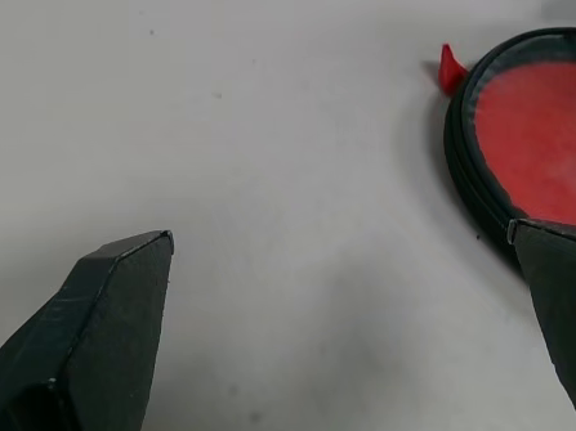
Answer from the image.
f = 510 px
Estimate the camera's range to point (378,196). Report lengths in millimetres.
About 185 millimetres
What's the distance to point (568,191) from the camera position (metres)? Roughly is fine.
About 0.18 metres
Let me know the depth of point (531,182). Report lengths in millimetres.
About 180 millimetres
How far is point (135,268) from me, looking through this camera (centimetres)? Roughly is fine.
About 8 centimetres
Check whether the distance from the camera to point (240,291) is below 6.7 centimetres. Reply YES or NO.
NO
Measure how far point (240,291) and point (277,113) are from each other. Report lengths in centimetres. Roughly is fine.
About 8 centimetres
